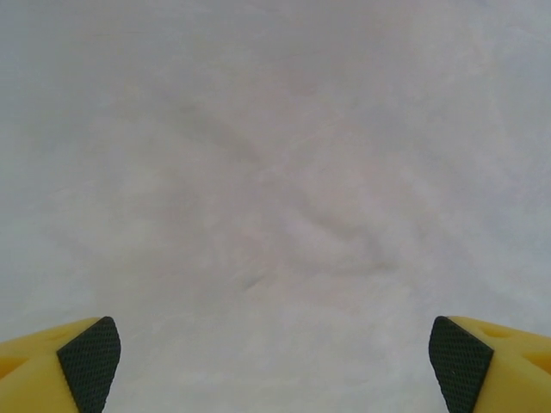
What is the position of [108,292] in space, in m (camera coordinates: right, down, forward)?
(-0.075, 0.039, 0.155)

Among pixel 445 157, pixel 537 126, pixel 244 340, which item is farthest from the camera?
pixel 537 126

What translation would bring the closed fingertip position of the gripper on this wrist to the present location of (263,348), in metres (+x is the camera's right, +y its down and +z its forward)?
(-0.005, 0.038, 0.083)

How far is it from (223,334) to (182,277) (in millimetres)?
36

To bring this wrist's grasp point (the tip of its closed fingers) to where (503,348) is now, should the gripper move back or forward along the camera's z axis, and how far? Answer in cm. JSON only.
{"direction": "back", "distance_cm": 2.4}

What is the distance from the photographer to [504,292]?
0.726 ft

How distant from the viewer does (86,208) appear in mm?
152

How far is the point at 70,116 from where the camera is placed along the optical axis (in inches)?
5.89

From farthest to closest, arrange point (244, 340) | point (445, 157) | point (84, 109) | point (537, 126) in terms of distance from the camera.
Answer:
point (537, 126)
point (445, 157)
point (244, 340)
point (84, 109)

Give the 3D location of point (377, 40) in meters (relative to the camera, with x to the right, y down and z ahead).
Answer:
(0.062, -0.096, 0.193)

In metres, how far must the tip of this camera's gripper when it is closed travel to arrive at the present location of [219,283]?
0.08

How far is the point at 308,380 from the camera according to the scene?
183 mm

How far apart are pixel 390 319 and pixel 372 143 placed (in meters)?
0.10

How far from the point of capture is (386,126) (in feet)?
0.64

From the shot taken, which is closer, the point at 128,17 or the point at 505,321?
the point at 128,17

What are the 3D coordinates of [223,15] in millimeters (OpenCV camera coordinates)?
(-24, -96, 168)

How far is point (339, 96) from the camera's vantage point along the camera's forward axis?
0.612 feet

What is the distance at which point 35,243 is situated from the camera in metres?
0.15

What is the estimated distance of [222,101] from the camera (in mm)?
169

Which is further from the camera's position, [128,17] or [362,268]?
[362,268]

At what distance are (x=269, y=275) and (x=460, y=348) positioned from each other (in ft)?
0.35

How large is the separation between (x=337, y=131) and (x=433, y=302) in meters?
0.12

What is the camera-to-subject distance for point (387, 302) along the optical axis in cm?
19.7

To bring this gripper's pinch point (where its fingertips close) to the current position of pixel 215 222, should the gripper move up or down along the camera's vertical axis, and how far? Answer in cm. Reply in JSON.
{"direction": "up", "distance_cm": 2.8}

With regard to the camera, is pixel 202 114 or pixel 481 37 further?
pixel 481 37

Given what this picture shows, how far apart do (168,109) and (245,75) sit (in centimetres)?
4.3

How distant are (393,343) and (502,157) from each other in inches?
5.50
